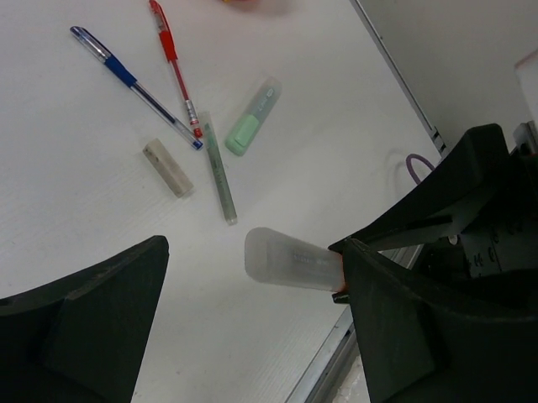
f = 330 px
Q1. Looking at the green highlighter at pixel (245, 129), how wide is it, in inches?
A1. around 0.9 in

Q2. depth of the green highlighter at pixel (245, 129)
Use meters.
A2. around 0.353 m

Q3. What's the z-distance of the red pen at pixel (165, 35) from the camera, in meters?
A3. around 0.330 m

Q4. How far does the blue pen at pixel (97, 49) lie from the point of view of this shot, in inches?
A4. around 11.4 in

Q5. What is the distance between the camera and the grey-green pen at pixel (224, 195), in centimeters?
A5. around 33.2 cm

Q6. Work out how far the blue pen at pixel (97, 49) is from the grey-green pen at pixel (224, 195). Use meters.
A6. around 0.173 m

